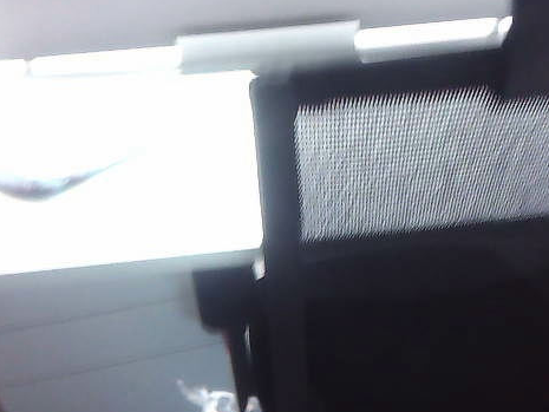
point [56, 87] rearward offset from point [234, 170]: 32.1 centimeters
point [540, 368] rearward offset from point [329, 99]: 24.0 centimeters
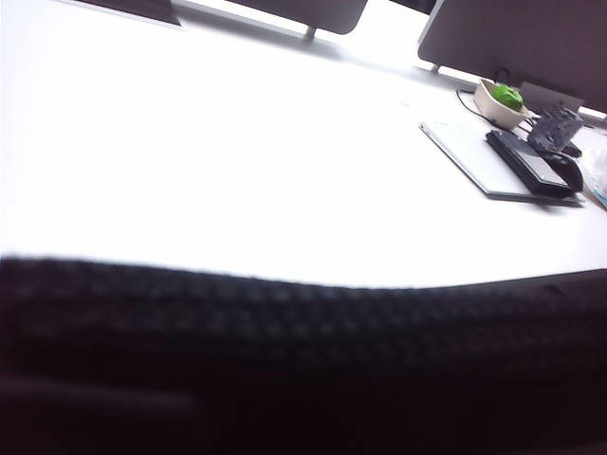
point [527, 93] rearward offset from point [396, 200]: 69.7 centimeters
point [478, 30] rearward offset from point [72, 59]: 58.1 centimeters
